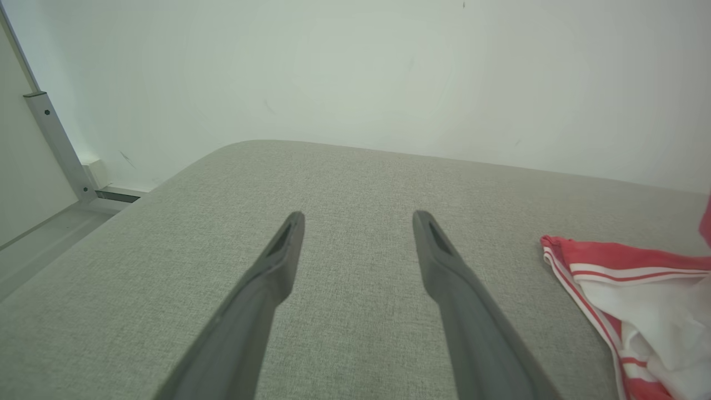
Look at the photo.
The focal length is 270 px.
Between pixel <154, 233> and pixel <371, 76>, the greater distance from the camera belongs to pixel <371, 76>.
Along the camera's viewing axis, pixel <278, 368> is 17.8 cm out.
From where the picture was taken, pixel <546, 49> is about 51.6 cm away.
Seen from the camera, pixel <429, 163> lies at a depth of 44.0 cm.
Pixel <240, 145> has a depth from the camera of 48.1 cm.
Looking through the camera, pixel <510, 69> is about 54.5 cm away.
